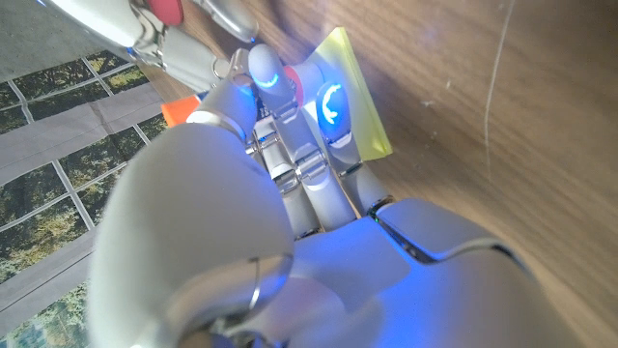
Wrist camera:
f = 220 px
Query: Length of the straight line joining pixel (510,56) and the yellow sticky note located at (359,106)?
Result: 7.4 cm
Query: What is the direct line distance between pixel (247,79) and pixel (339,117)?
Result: 4.8 cm
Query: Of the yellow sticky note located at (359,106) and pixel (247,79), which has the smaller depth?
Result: pixel (247,79)
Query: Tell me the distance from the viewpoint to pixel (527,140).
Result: 9.2 cm
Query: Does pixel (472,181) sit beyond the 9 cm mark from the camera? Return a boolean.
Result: true
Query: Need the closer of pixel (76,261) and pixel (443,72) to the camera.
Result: pixel (443,72)
